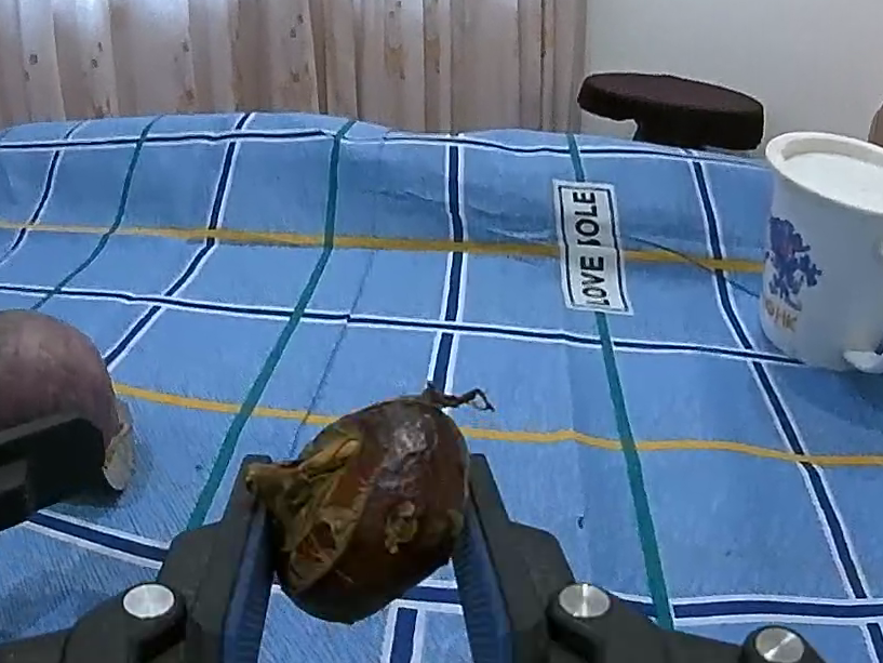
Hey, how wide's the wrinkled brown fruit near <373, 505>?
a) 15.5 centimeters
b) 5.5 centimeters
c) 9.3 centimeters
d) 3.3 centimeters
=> d
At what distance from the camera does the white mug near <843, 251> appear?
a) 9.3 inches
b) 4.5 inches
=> a
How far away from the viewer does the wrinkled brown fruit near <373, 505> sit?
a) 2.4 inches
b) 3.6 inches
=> b
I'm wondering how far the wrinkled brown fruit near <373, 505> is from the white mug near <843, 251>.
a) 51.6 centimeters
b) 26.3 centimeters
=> b
